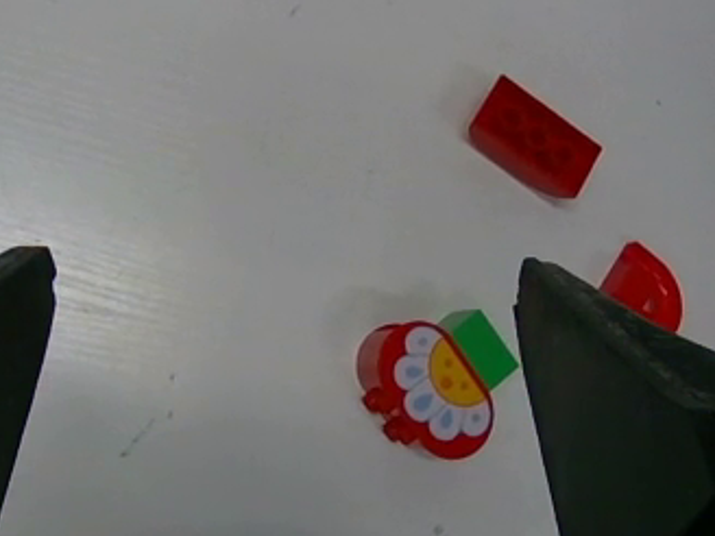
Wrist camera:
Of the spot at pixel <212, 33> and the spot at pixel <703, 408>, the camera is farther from the spot at pixel <212, 33>.
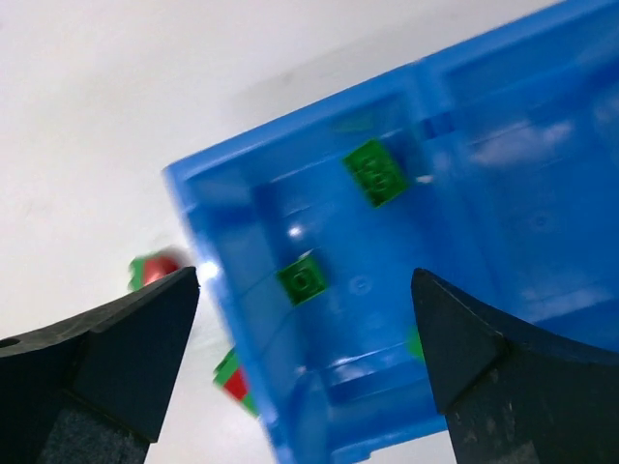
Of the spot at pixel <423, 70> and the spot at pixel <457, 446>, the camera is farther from the spot at pixel <423, 70>.
